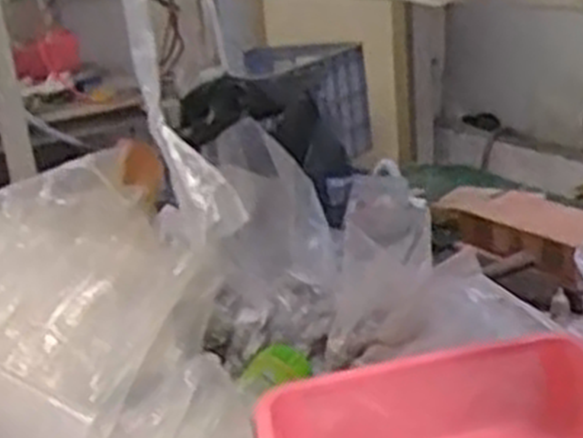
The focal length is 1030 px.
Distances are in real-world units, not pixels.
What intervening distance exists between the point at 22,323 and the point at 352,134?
5.607 feet

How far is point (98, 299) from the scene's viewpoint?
1019 millimetres

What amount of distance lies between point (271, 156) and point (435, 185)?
63.9 cm

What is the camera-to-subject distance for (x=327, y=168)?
1.363m

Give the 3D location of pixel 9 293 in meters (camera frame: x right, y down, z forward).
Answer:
(-0.276, 0.074, 1.035)

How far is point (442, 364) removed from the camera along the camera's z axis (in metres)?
0.949

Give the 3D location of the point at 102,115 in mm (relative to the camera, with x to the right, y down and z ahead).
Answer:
(-464, -252, 2619)

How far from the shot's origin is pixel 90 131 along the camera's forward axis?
8.560ft

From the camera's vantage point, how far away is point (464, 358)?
944 millimetres

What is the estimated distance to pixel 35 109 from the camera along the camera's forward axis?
2505mm

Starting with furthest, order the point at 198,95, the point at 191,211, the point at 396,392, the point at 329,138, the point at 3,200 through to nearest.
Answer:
the point at 198,95 > the point at 329,138 > the point at 3,200 > the point at 396,392 > the point at 191,211

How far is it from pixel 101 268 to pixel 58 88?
66.14 inches

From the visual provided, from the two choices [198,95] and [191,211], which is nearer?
[191,211]

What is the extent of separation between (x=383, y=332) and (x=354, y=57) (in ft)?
5.404

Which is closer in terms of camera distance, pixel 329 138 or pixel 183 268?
pixel 183 268

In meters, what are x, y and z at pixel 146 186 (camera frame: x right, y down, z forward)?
(-0.170, -0.037, 1.234)

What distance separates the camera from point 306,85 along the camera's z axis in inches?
52.30

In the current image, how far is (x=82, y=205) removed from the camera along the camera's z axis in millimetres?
1164

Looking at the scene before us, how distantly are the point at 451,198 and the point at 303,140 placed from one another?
0.293 m

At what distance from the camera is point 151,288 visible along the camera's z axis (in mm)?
1021

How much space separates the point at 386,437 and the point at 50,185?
49.0 centimetres

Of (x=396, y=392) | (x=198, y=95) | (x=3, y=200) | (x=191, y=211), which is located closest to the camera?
(x=191, y=211)

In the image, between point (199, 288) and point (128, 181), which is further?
point (128, 181)
